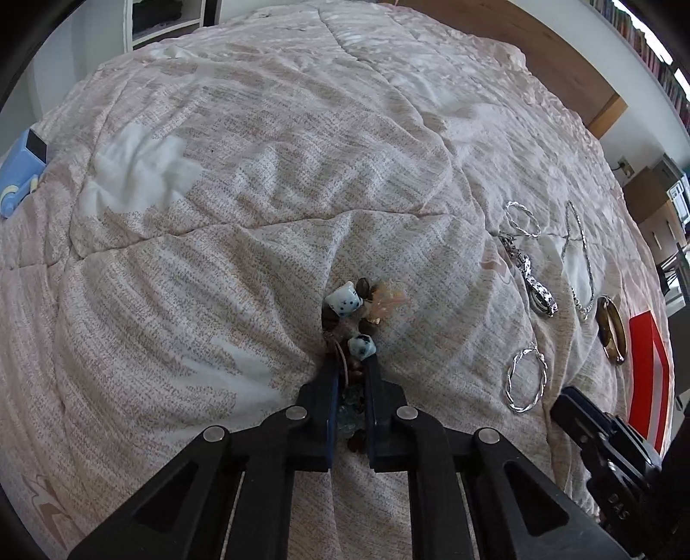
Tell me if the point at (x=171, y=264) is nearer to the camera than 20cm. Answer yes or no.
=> Yes
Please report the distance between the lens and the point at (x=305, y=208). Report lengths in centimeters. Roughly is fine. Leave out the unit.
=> 12
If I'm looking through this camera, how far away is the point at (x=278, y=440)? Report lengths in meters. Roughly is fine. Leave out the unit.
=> 0.07
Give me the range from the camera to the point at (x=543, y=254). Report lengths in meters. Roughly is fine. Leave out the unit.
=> 0.17
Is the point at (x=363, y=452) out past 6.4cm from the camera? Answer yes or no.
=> Yes
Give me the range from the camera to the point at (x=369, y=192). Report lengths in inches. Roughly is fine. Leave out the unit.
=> 5
